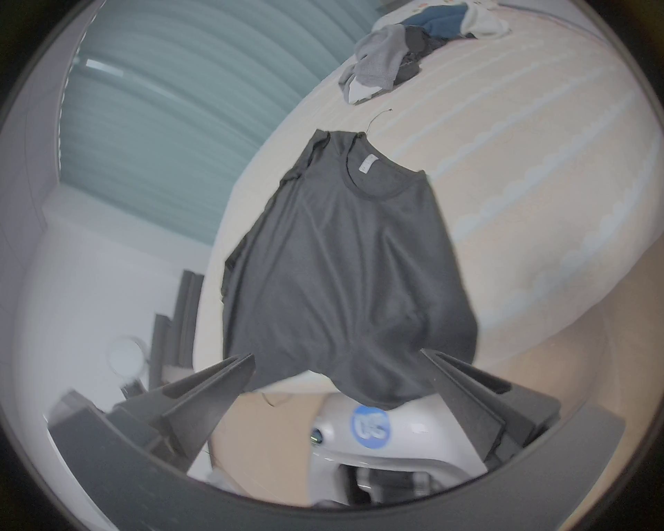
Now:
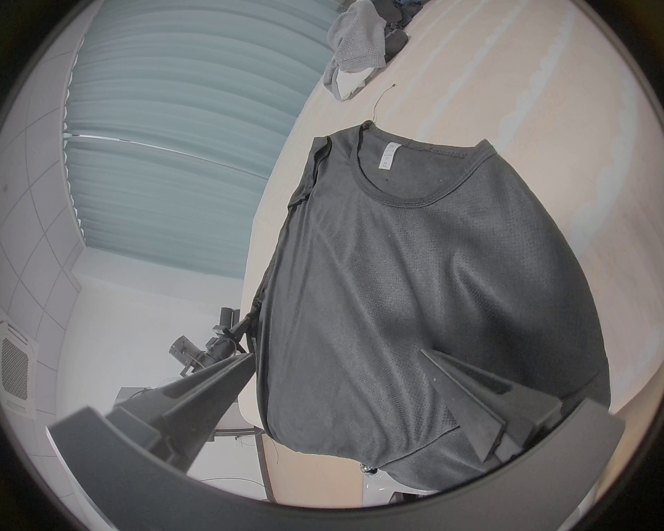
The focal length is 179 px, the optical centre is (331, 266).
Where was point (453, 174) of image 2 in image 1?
[401, 185]
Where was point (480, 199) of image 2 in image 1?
[409, 203]
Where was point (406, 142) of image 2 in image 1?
[381, 157]
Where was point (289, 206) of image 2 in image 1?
[282, 181]
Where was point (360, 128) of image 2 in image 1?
[355, 135]
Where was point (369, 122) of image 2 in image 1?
[363, 134]
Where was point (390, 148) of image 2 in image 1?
[370, 158]
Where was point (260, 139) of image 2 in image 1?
[261, 109]
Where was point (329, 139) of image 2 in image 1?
[329, 135]
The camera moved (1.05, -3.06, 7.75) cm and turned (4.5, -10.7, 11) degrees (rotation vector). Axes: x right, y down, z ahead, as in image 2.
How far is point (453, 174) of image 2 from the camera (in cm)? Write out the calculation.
Match in image 1: (401, 185)
Lens distortion: too large to triangulate
Depth by eye ≈ 10.3 cm
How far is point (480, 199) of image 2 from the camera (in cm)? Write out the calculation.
Match in image 1: (409, 203)
Lens distortion: too large to triangulate
Depth by eye ≈ 8.5 cm
